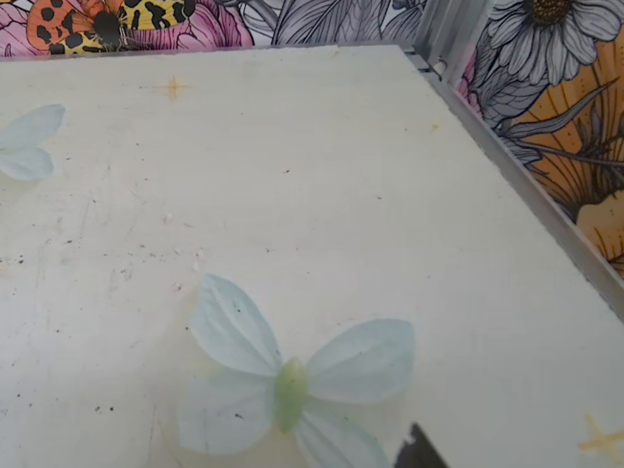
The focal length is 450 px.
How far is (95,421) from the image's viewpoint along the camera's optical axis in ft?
0.561

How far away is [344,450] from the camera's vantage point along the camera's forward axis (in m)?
0.192

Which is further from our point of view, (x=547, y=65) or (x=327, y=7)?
(x=327, y=7)

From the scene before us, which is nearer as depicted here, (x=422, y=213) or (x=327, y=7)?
(x=422, y=213)

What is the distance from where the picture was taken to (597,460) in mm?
217

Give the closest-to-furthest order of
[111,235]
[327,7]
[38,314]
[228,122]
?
1. [38,314]
2. [111,235]
3. [228,122]
4. [327,7]

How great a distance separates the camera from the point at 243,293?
228 millimetres

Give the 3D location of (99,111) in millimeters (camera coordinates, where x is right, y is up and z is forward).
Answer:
(-152, 83, 300)

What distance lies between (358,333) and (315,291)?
0.027m

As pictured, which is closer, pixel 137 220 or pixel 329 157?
pixel 137 220

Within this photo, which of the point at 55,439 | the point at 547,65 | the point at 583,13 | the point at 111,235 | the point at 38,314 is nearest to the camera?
the point at 55,439

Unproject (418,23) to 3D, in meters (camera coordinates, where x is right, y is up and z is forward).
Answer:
(0.093, 0.186, 0.475)

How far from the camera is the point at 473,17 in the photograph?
44.3cm

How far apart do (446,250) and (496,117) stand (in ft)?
0.683

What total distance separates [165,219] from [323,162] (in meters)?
0.112

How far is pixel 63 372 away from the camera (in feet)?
0.586

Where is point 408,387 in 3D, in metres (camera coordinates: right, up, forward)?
(0.037, -0.061, 0.217)

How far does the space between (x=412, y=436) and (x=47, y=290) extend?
173 millimetres

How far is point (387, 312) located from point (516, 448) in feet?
0.217

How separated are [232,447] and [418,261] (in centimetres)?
13.6

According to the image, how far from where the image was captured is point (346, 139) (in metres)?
0.327

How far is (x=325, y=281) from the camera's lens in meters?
0.244

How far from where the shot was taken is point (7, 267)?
8.02 inches
